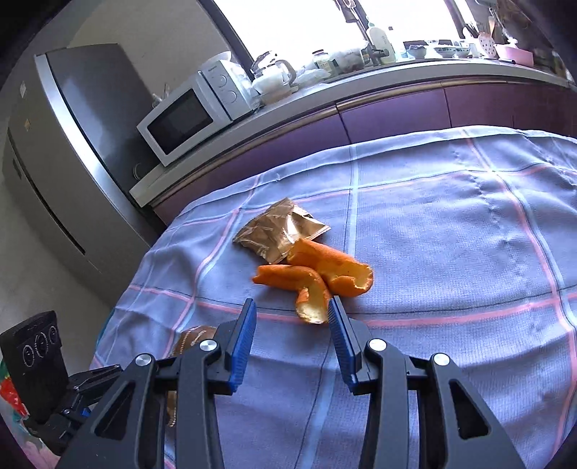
Between the orange peel seen at 317,277 and the spot at 199,196, the more distant from the lens is the spot at 199,196.
The distance from the camera to the spot at 436,325 is 10.4 centimetres.
From where the picture was taken, the spot at 206,304 is about 20.7 centimetres away.
